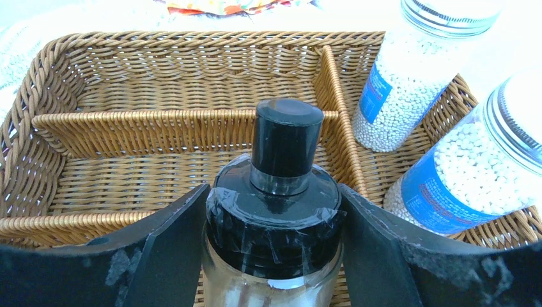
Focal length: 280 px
How far away does pixel [225, 118] sit from the point where this was shot? Use centimeters.
Answer: 23.3 centimetres
Give me the range from the camera to the black-capped bottle at [286, 137]. Use centimeters.
Answer: 9.1 centimetres
How far does the camera sit from pixel [165, 24]? Use centimeters.
Answer: 37.2 centimetres
Which one is less deep in the scene, pixel [196, 254] or pixel [90, 162]?
Answer: Pixel [196, 254]
